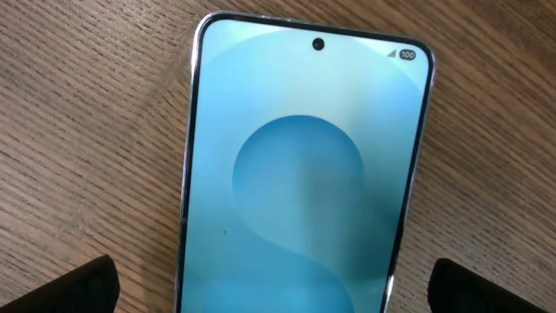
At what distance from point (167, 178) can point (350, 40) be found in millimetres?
73

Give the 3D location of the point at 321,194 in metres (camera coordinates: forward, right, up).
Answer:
(0.102, 0.014, -0.012)

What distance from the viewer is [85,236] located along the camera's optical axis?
110 millimetres

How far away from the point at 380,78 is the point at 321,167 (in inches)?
1.28

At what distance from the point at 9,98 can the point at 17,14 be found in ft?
0.085

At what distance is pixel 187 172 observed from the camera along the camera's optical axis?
103 millimetres

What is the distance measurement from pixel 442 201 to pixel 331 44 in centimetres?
6.7

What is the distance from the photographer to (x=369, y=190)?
0.338ft

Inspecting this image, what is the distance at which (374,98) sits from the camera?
0.323ft

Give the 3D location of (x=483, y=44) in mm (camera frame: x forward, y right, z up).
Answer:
(104, 67, 37)

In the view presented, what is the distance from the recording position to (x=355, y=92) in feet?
0.321

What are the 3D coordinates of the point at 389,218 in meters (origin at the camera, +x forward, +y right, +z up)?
(0.105, 0.037, -0.020)

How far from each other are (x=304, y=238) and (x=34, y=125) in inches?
3.73

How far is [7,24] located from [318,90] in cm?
9.7

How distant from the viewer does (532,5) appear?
103 mm

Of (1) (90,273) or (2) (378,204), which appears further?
(2) (378,204)

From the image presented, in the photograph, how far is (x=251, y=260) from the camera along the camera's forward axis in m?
0.106

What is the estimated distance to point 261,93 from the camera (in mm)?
98

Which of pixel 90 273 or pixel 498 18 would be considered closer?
pixel 90 273

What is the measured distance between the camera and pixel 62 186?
0.351 feet
